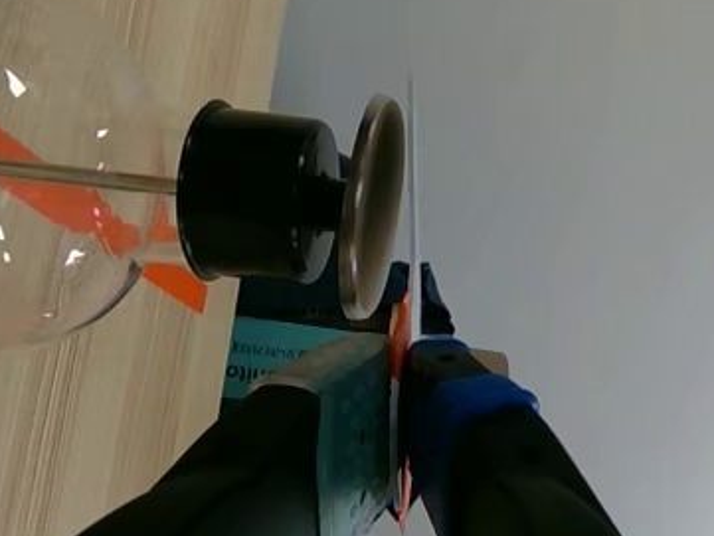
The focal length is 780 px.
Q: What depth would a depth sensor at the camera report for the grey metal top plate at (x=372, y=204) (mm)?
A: 159 millimetres from the camera.
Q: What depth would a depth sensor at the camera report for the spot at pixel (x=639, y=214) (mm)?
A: 1049 millimetres from the camera.
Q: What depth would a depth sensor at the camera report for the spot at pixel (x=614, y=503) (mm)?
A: 1249 millimetres from the camera.
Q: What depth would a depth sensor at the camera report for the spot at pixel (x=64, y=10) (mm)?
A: 336 millimetres from the camera.
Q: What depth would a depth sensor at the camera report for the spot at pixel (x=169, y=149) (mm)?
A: 171 millimetres from the camera.
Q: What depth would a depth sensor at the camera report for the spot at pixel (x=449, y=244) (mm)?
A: 1121 millimetres from the camera.
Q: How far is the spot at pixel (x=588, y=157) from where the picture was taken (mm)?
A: Somewhere near 1036 millimetres.
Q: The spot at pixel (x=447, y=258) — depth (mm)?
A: 1130 millimetres from the camera.
